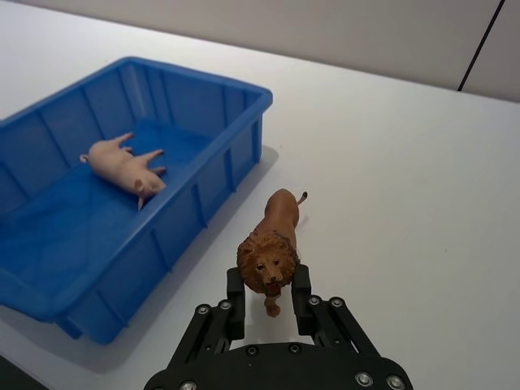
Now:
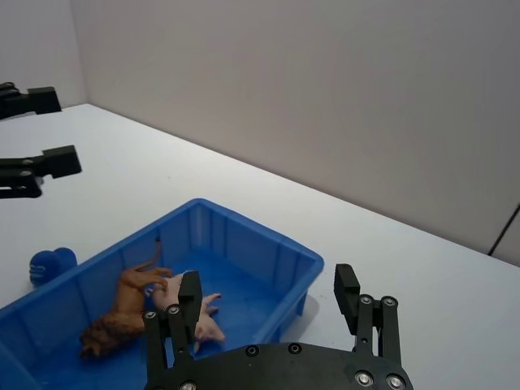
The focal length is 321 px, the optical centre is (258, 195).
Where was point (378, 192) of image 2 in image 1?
[339, 43]
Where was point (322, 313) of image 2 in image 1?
[281, 159]
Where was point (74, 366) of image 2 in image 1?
[15, 237]
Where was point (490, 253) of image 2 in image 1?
[460, 88]
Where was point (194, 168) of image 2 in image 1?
[135, 51]
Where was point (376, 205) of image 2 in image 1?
[339, 60]
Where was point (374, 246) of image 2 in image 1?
[337, 97]
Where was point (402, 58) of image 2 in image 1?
out of view
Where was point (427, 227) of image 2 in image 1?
[394, 74]
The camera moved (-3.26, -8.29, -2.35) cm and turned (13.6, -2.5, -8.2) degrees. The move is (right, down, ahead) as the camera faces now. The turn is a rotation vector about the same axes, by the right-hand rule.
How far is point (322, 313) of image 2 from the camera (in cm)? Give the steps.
Match in image 1: (281, 159)
Lens distortion: small
Corrected for the turn = (281, 159) rotated by (-13.6, 2.5, 8.2) degrees = (295, 240)
Parallax in y = 240 − 313 = -73 px
Pixels from centre = 240 − 195 = 45 px
Depth = (focal length × move down − pixels from centre × move ahead) ÷ parallax = (321 × (-8.29) − 45 × (-2.35)) ÷ (-73) = (-2661.09 − (-105.75)) ÷ (-73) = -2555.34 ÷ (-73) = 35.0 cm
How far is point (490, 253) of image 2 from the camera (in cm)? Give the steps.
Match in image 1: (460, 88)
Lens distortion: small
Corrected for the turn = (460, 88) rotated by (-13.6, 2.5, 8.2) degrees = (480, 196)
Parallax in y = 196 − 253 = -57 px
Pixels from centre = 196 − 195 = 1 px
Depth = (focal length × move down − pixels from centre × move ahead) ÷ parallax = (321 × (-8.29) − 1 × (-2.35)) ÷ (-57) = (-2661.09 − (-2.35)) ÷ (-57) = -2658.74 ÷ (-57) = 46.6 cm
